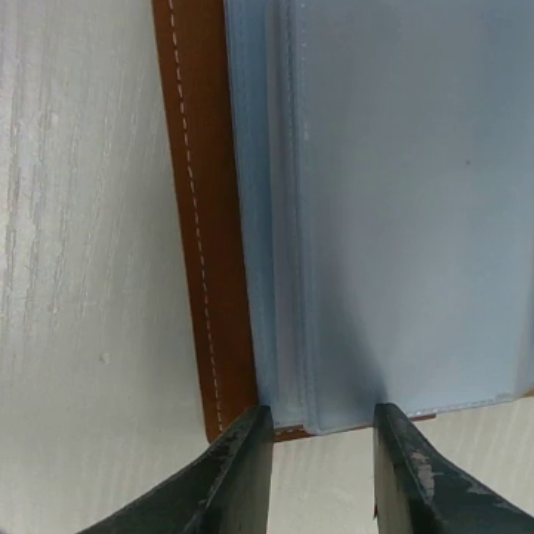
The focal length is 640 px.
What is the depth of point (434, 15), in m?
0.122
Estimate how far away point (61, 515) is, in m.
0.148
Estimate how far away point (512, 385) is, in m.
0.158
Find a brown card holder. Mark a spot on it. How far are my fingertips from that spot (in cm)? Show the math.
Where the fingertips would meet: pixel (319, 418), depth ≈ 14.9 cm
Brown card holder: pixel (190, 21), depth ≈ 11.7 cm
Forward = object depth - fingertip depth = 11.7 - 14.9 = -3.2 cm
Right of the fingertips ≈ -2.4 cm
Down from the fingertips ≈ -7.7 cm
Straight-line distance = √(forward² + right² + down²) = √((-3.2)² + (-2.4)² + (-7.7)²) = 8.7 cm
